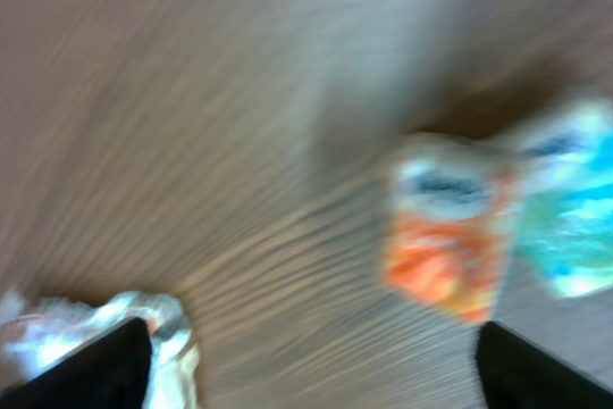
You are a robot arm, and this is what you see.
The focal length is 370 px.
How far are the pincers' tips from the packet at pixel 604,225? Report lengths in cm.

The packet at pixel 604,225 lies roughly 12.0cm from the fingertips.

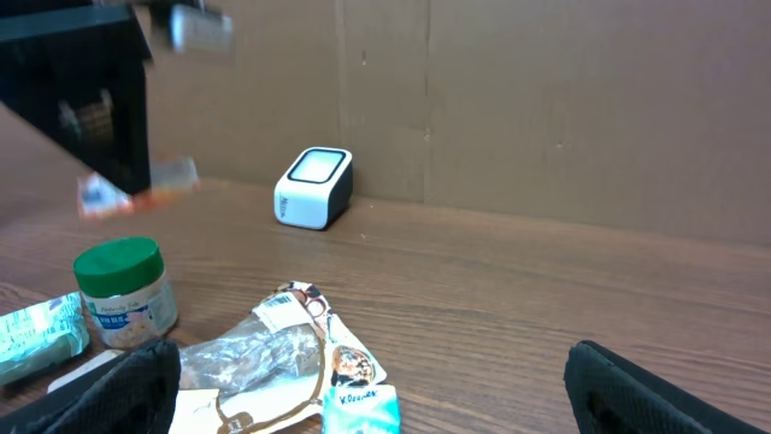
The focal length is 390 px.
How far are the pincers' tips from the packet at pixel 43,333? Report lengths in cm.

The packet at pixel 43,333 lies roughly 38.8cm from the fingertips.

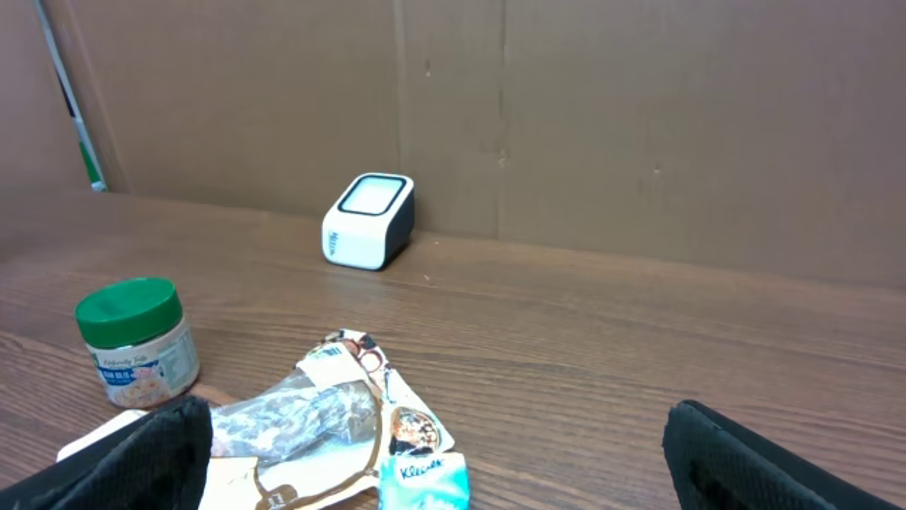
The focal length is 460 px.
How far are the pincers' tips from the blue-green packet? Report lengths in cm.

The blue-green packet lies roughly 19.4cm from the fingertips.

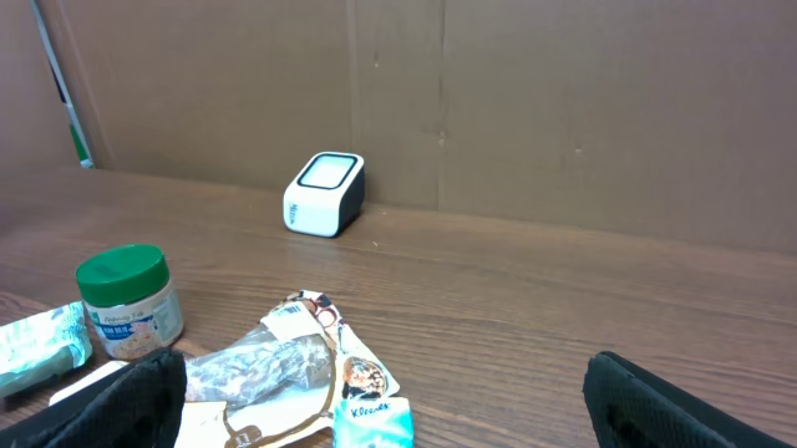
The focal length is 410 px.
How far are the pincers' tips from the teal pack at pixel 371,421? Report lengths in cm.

The teal pack at pixel 371,421 lies roughly 19.7cm from the fingertips.

